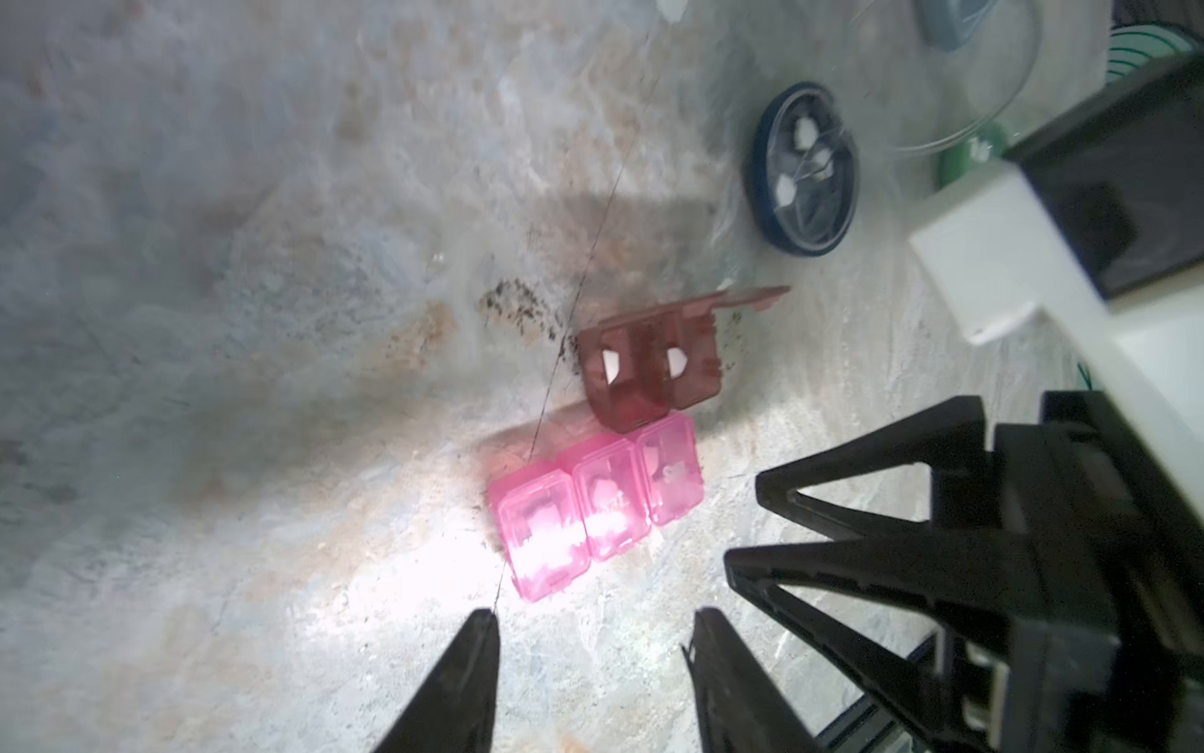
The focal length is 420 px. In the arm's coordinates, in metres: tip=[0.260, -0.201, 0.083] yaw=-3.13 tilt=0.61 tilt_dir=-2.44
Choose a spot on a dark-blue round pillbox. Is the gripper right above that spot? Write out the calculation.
Dark-blue round pillbox: pixel (804, 176)
Going straight down, the gripper lands at: (508, 513)
Gap right in the image ≈ 0.154 m
Gap up in the image ≈ 0.133 m
Image right, in the arm's axes = (cos(yaw), sin(yaw)) = (cos(-3.13), sin(-3.13)) = (-1.000, -0.012)
Image up, in the arm's axes = (-sin(yaw), cos(yaw)) = (0.012, -1.000)
Move = gap right · image right + gap up · image up = 0.154 · (-1.000, -0.012) + 0.133 · (0.012, -1.000) = (-0.152, -0.135) m
Goal = tip + move = (0.260, -0.201) + (-0.152, -0.135) = (0.108, -0.336) m
Length of the move = √((-0.152)² + (-0.135)²) = 0.203 m
Lined up (within 0.02 m)? 0.203 ≥ 0.02, so no
